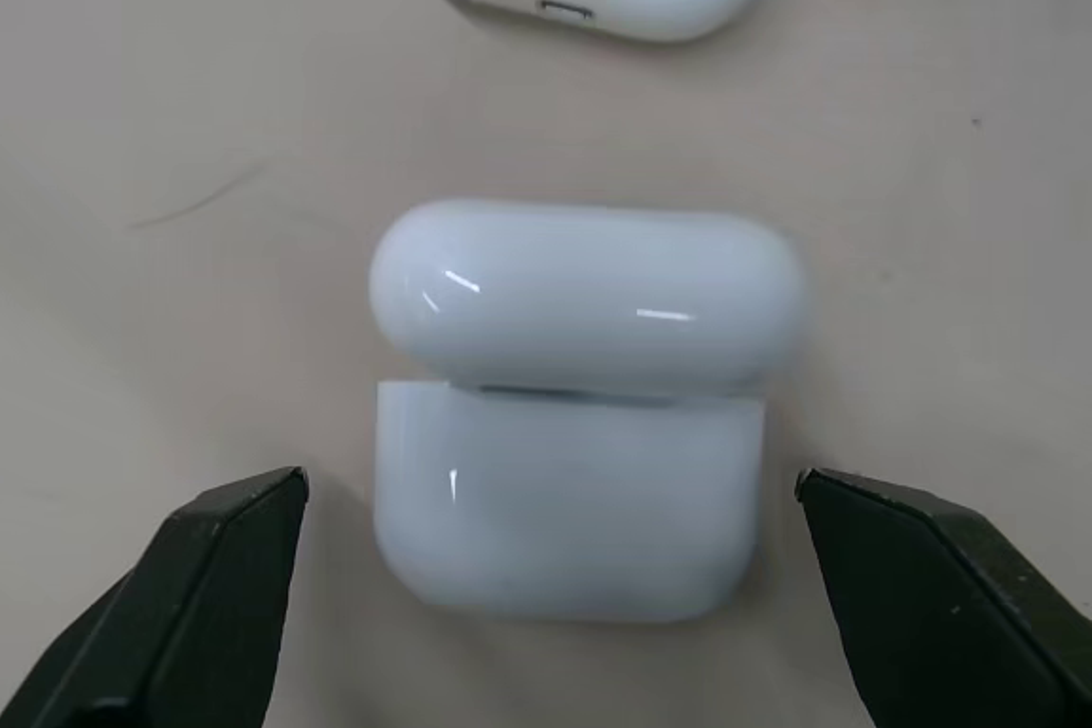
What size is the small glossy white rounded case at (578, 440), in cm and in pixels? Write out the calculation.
Physical size ≈ 4.6 cm
Edges: (569, 617), (592, 208)
Apparent size = √((592 − 569)² + (617 − 208)²) = 410 px
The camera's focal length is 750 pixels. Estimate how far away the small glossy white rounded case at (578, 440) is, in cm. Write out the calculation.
Depth = focal length × physical size / apparent size = 750 × 4.6 / 410 = 8.4 cm
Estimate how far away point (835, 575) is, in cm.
8.5
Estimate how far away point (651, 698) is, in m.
0.096
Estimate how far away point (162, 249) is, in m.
0.107
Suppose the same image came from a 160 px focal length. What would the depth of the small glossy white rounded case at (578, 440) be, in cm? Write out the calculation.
Depth = focal length × physical size / apparent size = 160 × 4.6 / 410 = 1.8 cm
